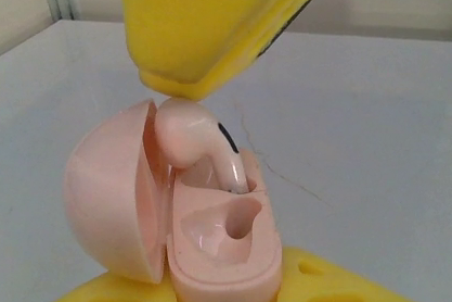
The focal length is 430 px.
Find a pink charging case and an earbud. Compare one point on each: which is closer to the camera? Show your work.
Pink charging case: at (137, 211), depth ~ 6.5 cm
Earbud: at (190, 133), depth ~ 8.8 cm
Depths: 6.5 < 8.8
Closer: pink charging case
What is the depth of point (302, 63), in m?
0.518
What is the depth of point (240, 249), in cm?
7.8
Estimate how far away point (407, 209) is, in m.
0.311
